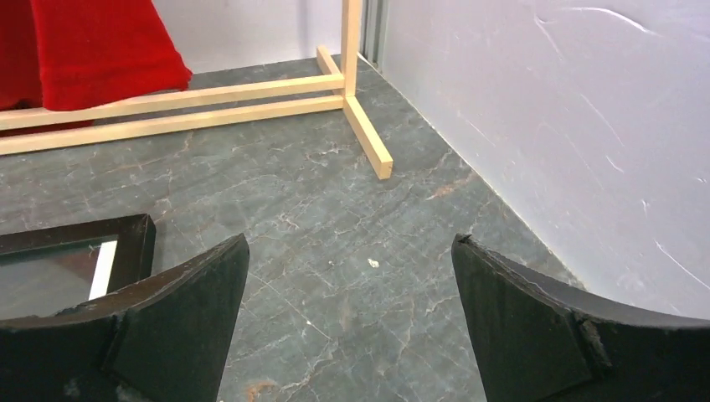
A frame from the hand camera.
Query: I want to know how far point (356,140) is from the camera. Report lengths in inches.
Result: 16.1 inches
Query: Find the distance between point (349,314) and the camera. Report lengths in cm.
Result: 26.2 centimetres
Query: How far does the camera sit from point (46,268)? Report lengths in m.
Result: 0.275 metres
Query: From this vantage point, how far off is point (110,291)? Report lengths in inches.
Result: 10.0 inches
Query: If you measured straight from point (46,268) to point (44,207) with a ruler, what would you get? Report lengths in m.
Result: 0.077 metres
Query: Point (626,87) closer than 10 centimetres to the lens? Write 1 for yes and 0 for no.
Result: 0
